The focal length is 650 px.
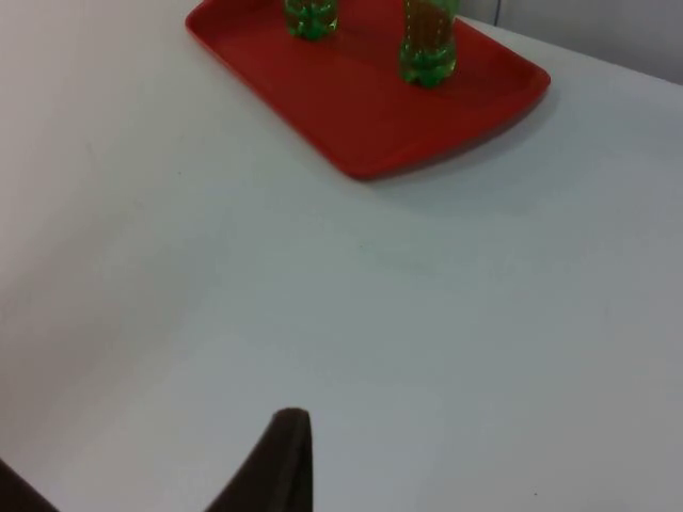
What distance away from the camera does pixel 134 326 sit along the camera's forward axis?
48.3cm

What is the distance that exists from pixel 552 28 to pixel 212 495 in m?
0.633

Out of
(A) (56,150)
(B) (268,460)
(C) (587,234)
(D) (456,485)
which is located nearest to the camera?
(B) (268,460)

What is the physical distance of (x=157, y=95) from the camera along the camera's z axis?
68.1 cm

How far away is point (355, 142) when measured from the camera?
2.015 ft

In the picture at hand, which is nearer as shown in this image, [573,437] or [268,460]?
[268,460]

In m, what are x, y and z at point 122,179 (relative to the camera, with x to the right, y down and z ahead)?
(-0.198, -0.086, 0.593)

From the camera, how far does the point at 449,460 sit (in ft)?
1.340

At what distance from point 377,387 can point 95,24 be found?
1.956 ft

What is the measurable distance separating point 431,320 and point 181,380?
184 millimetres

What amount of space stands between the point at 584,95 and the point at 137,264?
467 millimetres

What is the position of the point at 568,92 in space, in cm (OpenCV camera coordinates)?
(23.2, -18.6, 66.8)

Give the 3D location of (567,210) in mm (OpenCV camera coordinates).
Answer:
(192, -54, 554)

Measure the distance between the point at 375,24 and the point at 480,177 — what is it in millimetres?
281

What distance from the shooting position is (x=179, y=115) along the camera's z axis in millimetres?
656

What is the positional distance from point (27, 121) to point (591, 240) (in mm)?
545

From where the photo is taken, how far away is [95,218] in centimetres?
56.1

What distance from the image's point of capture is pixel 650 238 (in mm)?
531

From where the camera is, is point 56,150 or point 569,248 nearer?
point 569,248

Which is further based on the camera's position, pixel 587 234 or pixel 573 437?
pixel 587 234

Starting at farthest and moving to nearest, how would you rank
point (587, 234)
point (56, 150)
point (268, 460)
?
1. point (56, 150)
2. point (587, 234)
3. point (268, 460)

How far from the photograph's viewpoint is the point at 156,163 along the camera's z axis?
0.607 meters

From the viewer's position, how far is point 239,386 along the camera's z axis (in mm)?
447
